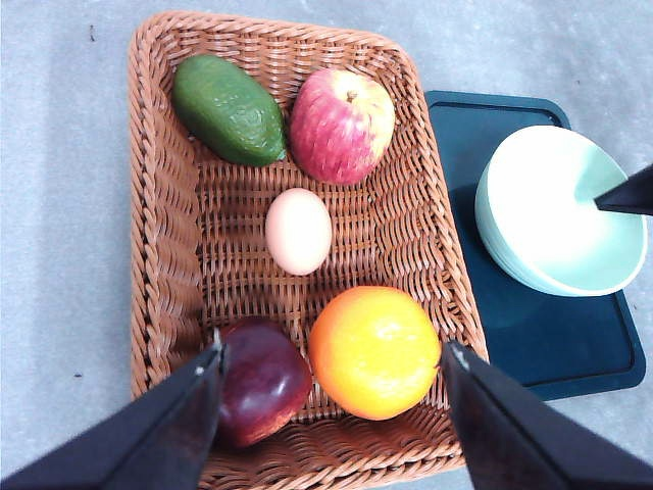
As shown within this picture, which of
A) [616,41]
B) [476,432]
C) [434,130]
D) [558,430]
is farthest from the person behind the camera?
[616,41]

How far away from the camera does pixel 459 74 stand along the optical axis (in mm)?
450

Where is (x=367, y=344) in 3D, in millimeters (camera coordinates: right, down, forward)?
(16, 56, 257)

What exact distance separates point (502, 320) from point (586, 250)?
0.095 meters

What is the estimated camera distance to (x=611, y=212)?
0.389 metres

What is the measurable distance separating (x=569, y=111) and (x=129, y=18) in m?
0.417

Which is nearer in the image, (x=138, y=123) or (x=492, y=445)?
(x=492, y=445)

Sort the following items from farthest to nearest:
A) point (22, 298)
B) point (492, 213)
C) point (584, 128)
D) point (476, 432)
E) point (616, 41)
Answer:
point (616, 41) → point (584, 128) → point (492, 213) → point (22, 298) → point (476, 432)

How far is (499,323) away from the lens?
36.6 centimetres

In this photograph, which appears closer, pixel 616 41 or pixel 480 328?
pixel 480 328

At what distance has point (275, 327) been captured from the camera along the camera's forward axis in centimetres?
25.7

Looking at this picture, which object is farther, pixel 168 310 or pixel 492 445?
pixel 168 310

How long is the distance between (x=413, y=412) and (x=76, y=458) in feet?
0.830

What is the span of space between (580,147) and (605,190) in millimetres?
42

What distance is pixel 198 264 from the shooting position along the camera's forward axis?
303mm

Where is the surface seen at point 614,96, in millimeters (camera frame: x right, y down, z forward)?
(297, -160, 503)

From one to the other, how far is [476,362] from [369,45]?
11.51 inches

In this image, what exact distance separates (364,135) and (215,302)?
145 millimetres

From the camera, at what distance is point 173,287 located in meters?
0.264

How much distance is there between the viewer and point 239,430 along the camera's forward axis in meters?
0.233

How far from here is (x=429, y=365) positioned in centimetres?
26.3

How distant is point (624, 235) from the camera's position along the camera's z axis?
0.373 metres

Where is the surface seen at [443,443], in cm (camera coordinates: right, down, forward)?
(5.7, 11.1, 25.8)
